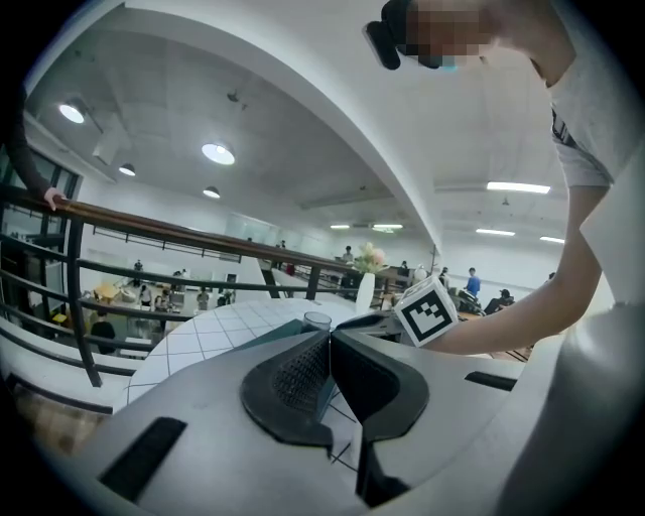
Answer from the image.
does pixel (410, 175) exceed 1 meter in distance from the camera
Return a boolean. true
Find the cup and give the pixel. (316, 320)
